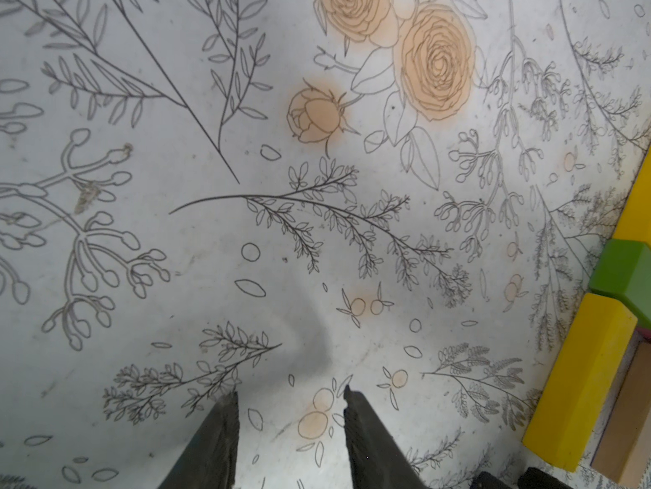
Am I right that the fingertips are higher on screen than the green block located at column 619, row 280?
No.
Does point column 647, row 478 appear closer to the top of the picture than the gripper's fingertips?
No.
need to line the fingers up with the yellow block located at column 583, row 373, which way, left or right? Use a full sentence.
To reach the yellow block located at column 583, row 373, the hand has to go right.
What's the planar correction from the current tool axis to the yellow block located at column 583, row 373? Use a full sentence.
The sideways and vertical offset from the gripper's axis to the yellow block located at column 583, row 373 is 16.0 centimetres right and 3.9 centimetres down.
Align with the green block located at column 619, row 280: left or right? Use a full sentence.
Relative to the gripper, the green block located at column 619, row 280 is on the right.
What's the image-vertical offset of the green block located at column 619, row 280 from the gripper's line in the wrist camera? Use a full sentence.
The up/down offset of the green block located at column 619, row 280 from the tool axis, in the gripper frame, is 0.1 centimetres up.
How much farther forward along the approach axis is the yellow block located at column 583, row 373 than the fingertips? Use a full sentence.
Counting only the direction the gripper points, the yellow block located at column 583, row 373 is ahead of the jaw tips by 4.3 centimetres.
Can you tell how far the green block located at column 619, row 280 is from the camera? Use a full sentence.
Measured from the camera, the green block located at column 619, row 280 is 15.5 centimetres away.
